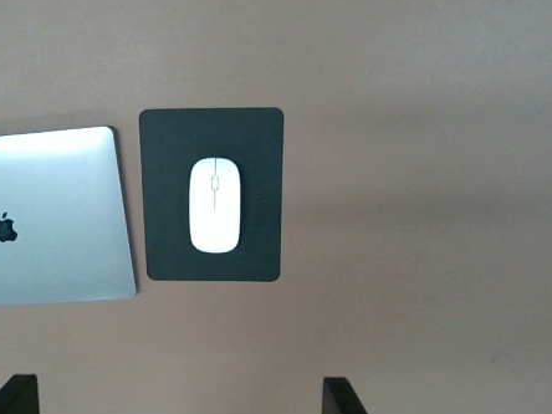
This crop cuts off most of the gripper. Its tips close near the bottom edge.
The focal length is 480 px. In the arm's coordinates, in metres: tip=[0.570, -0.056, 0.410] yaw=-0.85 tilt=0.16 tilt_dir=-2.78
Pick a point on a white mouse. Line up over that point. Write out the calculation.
White mouse: pixel (215, 188)
Spot straight below the gripper: (220, 193)
Offset right in the image ~ -0.005 m
Offset up in the image ~ 0.006 m
Image right, in the arm's axes = (cos(yaw), sin(yaw)) = (cos(-0.85), sin(-0.85)) = (0.660, -0.751)
Image up, in the arm's axes = (-sin(yaw), cos(yaw)) = (0.751, 0.660)
Move = offset right * image right + offset up * image up = -0.005 * (0.660, -0.751) + 0.006 * (0.751, 0.660) = (0.001, 0.008) m
Goal = tip + move = (0.570, -0.056) + (0.001, 0.008) = (0.571, -0.048) m
Length of the move = sqrt(0.001**2 + 0.008**2) = 0.008 m
Lined up already (within 0.02 m)? 0.008 < 0.02, so yes
